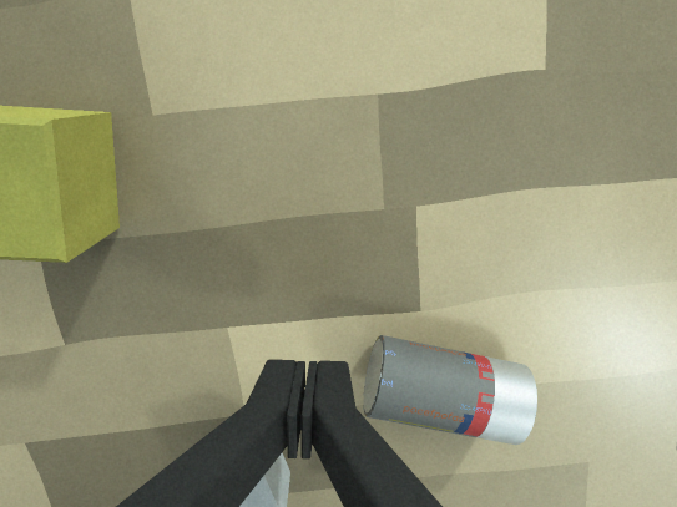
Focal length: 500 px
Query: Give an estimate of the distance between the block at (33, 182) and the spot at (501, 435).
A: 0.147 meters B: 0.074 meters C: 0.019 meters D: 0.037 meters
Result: A
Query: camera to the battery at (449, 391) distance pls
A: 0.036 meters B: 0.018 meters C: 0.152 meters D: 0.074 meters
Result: C
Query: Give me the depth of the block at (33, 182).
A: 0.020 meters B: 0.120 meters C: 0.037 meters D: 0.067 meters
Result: B
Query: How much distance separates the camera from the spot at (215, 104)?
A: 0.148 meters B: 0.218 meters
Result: A
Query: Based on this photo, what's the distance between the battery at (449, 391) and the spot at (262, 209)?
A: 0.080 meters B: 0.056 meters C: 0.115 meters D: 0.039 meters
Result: A
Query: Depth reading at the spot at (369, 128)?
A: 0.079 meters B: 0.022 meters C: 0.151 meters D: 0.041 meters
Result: C
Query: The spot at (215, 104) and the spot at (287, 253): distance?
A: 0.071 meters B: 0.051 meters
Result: B
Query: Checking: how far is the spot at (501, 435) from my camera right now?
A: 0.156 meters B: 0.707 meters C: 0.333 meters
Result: A
